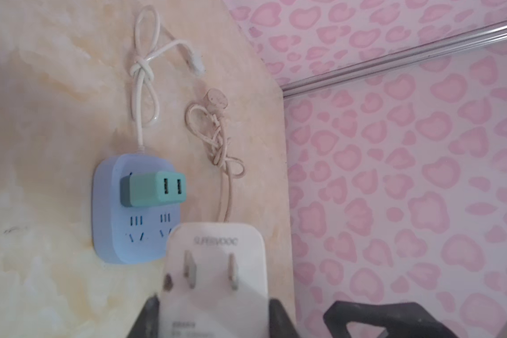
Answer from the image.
Operator: What is the longest dimension of the teal plug located at x=158, y=188? Answer in cm.
Robot: around 5.5 cm
